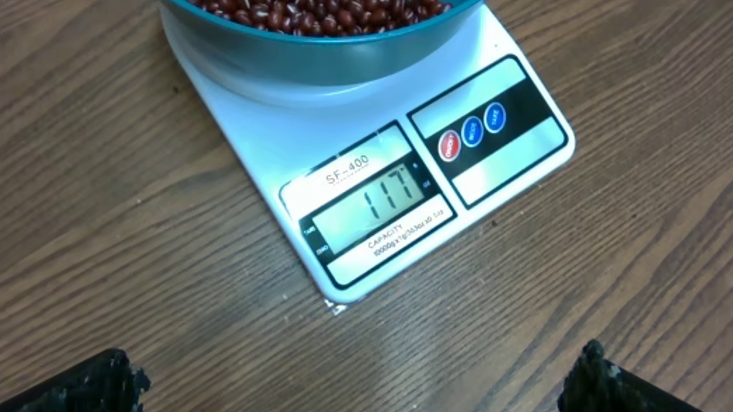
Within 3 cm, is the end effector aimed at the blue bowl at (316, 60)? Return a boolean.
false
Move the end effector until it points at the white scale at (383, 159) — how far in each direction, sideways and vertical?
right by 1.2 cm, up by 0.0 cm
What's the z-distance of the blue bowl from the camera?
15.5 cm
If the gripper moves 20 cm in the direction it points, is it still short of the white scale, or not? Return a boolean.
false
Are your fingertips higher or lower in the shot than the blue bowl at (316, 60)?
lower
